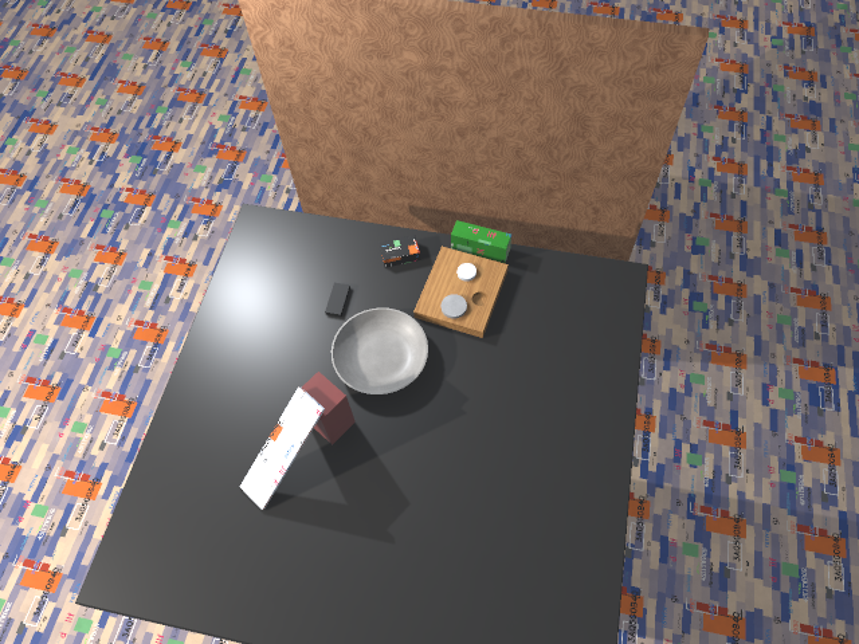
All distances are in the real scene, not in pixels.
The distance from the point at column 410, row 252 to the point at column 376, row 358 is 213 mm.
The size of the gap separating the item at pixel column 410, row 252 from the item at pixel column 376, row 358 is 102 mm.
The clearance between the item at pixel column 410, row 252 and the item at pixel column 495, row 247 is 61 mm.
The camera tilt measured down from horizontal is 61°.
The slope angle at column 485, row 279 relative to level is 0°.
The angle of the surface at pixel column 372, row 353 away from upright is 90°.
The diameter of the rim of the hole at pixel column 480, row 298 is 29 mm.
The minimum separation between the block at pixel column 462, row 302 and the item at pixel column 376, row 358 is 16 mm.
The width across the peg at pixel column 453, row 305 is 45 mm.
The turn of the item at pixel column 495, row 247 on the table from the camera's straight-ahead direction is 67°.
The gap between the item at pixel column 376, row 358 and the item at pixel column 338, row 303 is 33 mm.
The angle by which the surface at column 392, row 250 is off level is 1°.
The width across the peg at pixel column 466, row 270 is 34 mm.
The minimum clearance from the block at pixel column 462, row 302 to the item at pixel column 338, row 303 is 128 mm.
